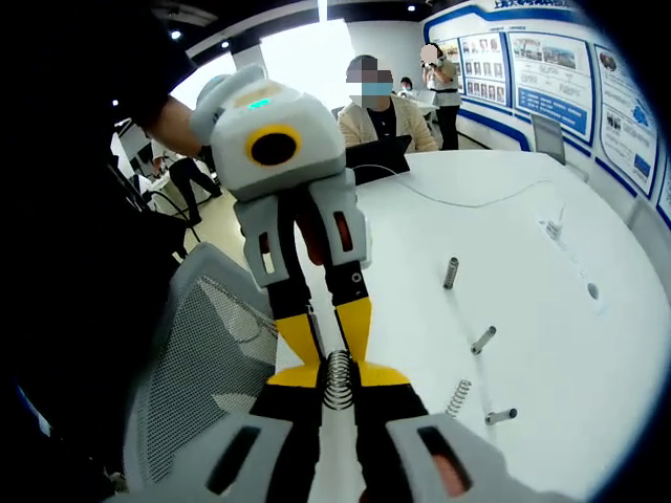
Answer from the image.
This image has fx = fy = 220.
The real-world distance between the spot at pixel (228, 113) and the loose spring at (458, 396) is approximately 32.8 cm.
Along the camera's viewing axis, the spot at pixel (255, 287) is 33.5 cm out.
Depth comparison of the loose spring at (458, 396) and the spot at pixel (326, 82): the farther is the spot at pixel (326, 82).
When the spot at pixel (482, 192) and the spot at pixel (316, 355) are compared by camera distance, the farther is the spot at pixel (482, 192).
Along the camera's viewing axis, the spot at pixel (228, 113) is 7.8 cm out.
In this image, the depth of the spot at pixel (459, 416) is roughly 18.2 cm.
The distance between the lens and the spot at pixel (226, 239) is 202.6 cm.
